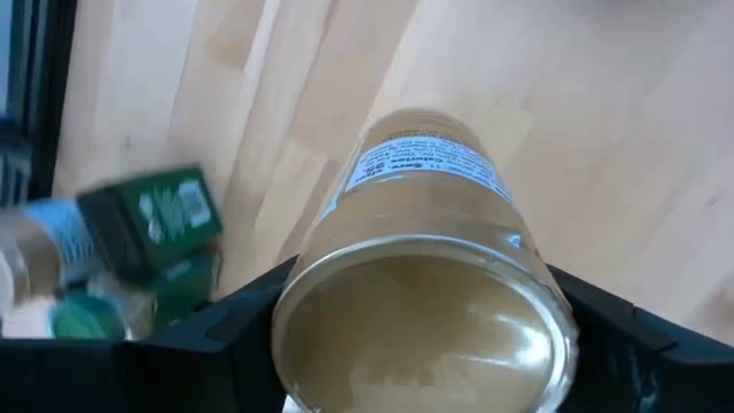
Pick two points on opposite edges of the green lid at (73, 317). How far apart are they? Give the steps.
Real span: about 3.9 cm
Opposite edges: (49, 317), (118, 317)
Span in the image = 118 - 49 = 69 px
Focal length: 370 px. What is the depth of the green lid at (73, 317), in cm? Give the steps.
Depth = focal length * real span / span in the image = 370 * 3.9 / 69 = 20.9 cm
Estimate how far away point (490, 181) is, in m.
0.098
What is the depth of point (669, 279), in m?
0.230
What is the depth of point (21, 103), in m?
0.299
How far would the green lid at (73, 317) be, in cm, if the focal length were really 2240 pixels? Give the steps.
Depth = focal length * real span / span in the image = 2240 * 3.9 / 69 = 126.6 cm
